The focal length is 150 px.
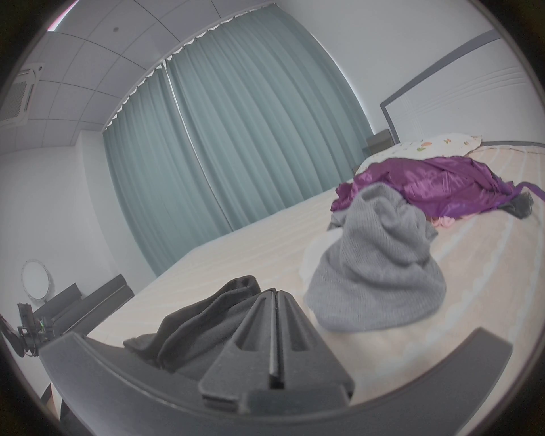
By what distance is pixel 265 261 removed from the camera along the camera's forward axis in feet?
1.321

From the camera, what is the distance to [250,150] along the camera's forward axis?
4.256ft

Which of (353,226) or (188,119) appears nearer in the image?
(353,226)

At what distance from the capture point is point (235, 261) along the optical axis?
0.504 m

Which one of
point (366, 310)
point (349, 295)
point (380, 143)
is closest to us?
point (366, 310)

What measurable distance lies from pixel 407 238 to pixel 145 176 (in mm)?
2257

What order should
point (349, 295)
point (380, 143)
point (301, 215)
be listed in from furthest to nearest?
point (380, 143)
point (301, 215)
point (349, 295)

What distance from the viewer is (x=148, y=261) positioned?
181.6 cm

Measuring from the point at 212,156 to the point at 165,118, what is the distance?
0.834m

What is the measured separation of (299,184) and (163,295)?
126.6 centimetres

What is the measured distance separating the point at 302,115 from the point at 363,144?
2.165ft

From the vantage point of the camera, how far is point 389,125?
856 millimetres

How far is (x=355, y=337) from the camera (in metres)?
0.117

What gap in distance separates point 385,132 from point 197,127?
1777mm

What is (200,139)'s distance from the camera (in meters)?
1.310

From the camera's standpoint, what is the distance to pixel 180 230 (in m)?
1.604

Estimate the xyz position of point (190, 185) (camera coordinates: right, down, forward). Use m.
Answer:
(-0.878, -0.343, 1.446)

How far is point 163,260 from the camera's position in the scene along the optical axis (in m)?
1.772

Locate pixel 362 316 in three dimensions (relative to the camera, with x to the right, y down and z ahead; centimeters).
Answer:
(9.5, 10.4, 12.3)

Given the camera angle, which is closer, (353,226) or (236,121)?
(353,226)

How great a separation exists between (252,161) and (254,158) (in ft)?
0.094

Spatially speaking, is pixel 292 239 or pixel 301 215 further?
pixel 301 215

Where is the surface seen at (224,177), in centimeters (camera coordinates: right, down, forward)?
(-46.5, -39.5, 137.8)
